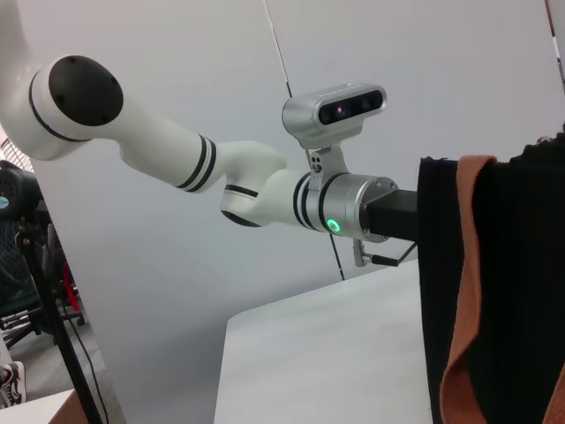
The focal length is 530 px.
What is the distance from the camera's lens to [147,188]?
0.856 m

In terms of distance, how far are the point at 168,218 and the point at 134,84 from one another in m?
0.213

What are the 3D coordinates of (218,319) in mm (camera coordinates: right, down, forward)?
(-117, 177, 893)

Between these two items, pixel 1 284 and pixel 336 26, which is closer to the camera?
pixel 336 26

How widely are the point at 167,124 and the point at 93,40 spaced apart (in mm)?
343

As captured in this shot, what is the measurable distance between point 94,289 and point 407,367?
54.4 centimetres

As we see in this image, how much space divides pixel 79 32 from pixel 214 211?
33.1 cm

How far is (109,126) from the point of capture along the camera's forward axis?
1.641ft

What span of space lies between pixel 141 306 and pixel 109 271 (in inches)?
3.09

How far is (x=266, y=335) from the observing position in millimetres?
761

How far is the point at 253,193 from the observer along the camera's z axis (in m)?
0.596

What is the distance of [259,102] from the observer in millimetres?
823

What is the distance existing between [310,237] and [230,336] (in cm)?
20.3

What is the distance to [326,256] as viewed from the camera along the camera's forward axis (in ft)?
2.886

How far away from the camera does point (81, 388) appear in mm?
1566

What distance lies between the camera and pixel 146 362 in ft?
2.955

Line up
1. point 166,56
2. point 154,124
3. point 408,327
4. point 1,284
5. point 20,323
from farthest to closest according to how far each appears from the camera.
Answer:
point 20,323 > point 1,284 > point 166,56 > point 408,327 > point 154,124

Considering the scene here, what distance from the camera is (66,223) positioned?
863mm

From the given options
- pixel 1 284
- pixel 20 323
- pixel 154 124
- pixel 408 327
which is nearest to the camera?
pixel 154 124

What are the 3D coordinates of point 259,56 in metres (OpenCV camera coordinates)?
(-0.043, -0.237, 0.813)

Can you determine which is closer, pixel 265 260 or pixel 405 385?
pixel 405 385

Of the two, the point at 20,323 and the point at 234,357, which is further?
the point at 20,323

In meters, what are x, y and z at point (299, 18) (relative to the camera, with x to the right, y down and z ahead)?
(0.017, -0.293, 0.810)
